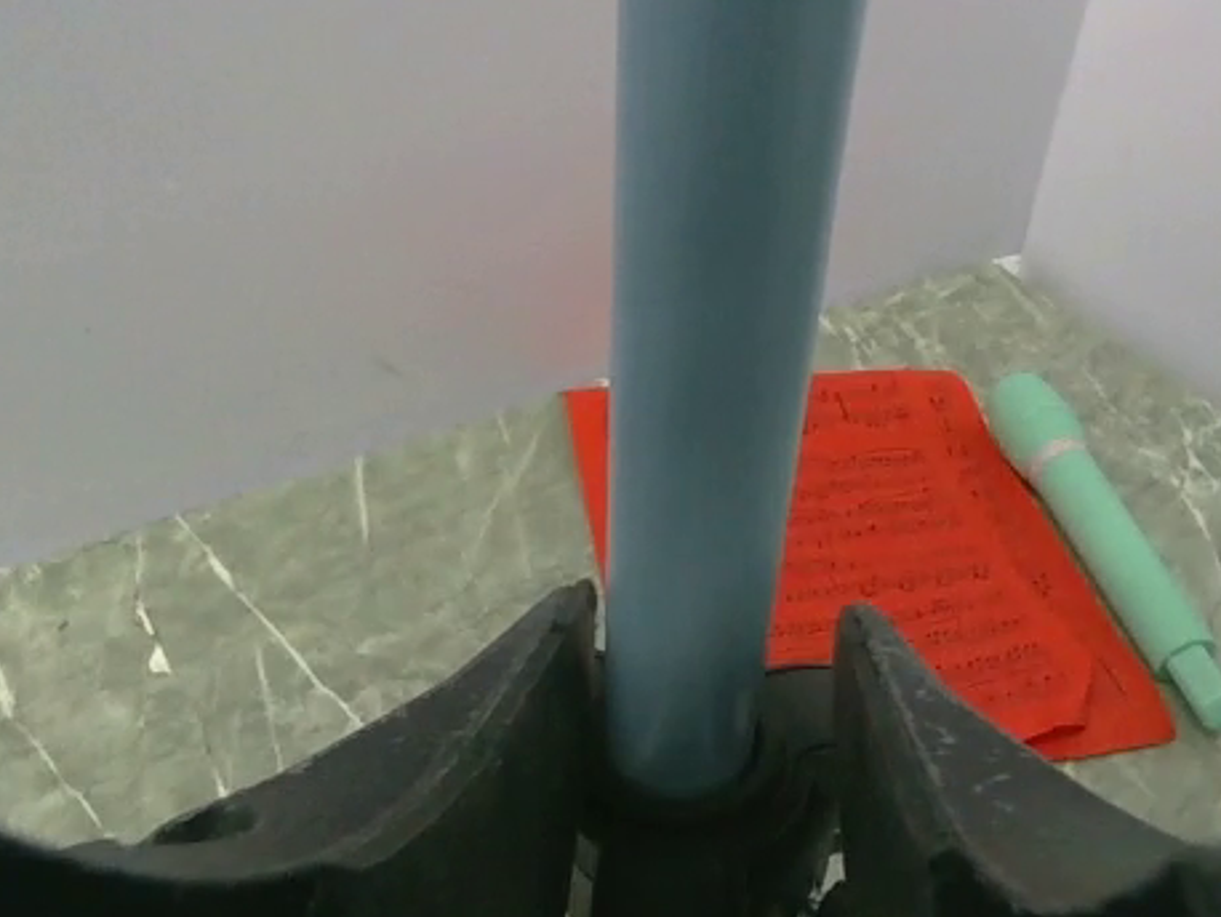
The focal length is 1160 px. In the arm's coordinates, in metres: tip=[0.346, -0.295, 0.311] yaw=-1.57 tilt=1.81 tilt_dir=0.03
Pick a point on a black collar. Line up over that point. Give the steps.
Black collar: at (675, 811)
Where the gripper would land: below the image
Error right in the image ≈ -0.003 m
Error up in the image ≈ -0.026 m (as if seen from straight overhead; perspective puts the point's pixel above the landing spot)
Image right, in the arm's axes = (cos(yaw), sin(yaw)) = (cos(-1.57), sin(-1.57)) = (0.001, -1.000)
Image up, in the arm's axes = (-sin(yaw), cos(yaw)) = (1.000, 0.001)
Move = error right · image right + error up · image up = -0.003 · (0.001, -1.000) + (-0.026) · (1.000, 0.001) = (-0.026, 0.003) m
New position = tip + move = (0.346, -0.295) + (-0.026, 0.003) = (0.320, -0.292) m
Length of the move = √((-0.026)² + 0.003²) = 0.026 m
Lined up already (within 0.02 m)? 0.026 ≥ 0.02, so no
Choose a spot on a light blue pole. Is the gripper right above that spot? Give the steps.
Light blue pole: at (734, 238)
Where the gripper would land: below the image
Error right in the image ≈ -0.003 m
Error up in the image ≈ -0.022 m (as if seen from straight overhead; perspective puts the point's pixel above the landing spot)
Image right, in the arm's axes = (cos(yaw), sin(yaw)) = (cos(-1.57), sin(-1.57)) = (0.001, -1.000)
Image up, in the arm's axes = (-sin(yaw), cos(yaw)) = (1.000, 0.001)
Move = error right · image right + error up · image up = -0.003 · (0.001, -1.000) + (-0.022) · (1.000, 0.001) = (-0.022, 0.003) m
New position = tip + move = (0.346, -0.295) + (-0.022, 0.003) = (0.324, -0.292) m
Length of the move = √((-0.022)² + 0.003²) = 0.022 m
Lined up (within 0.02 m)? 0.022 ≥ 0.02, so no
